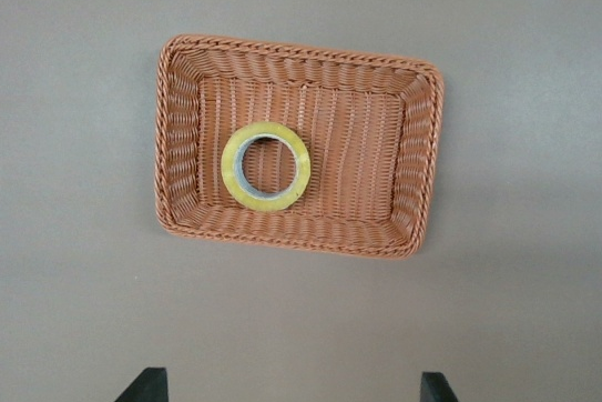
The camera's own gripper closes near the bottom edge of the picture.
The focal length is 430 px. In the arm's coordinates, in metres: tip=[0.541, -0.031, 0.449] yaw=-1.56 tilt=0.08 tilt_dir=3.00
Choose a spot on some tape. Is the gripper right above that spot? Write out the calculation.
Tape: pixel (258, 200)
Where the gripper would land: (319, 226)
Gap right in the picture ≈ -0.077 m
Gap up in the picture ≈ 0.040 m
Picture right, in the arm's axes = (cos(yaw), sin(yaw)) = (cos(-1.56), sin(-1.56)) = (0.011, -1.000)
Picture up, in the arm's axes = (-sin(yaw), cos(yaw)) = (1.000, 0.011)
Move = gap right × picture right + gap up × picture up = -0.077 × (0.011, -1.000) + 0.040 × (1.000, 0.011) = (0.039, 0.077) m
Goal = tip + move = (0.541, -0.031) + (0.039, 0.077) = (0.580, 0.046) m
Distance to move = √(0.039² + 0.077²) = 0.086 m
Lined up (within 0.02 m)? 0.086 ≥ 0.02, so no
